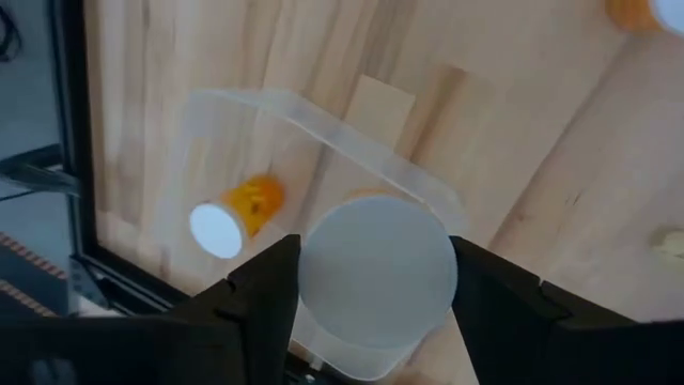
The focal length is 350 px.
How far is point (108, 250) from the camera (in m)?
0.41
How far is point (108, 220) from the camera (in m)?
0.39
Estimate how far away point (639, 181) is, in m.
0.21
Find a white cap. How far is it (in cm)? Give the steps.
Pixel: (217, 229)
Edges: (190, 216), (243, 242)
Apparent size = √((243 - 190)² + (242 - 216)²) = 59 px
Actual size ≈ 4.0 cm
Distance from the camera = focal length × actual size / apparent size = 350 × 4.0 / 59 = 23.7 cm
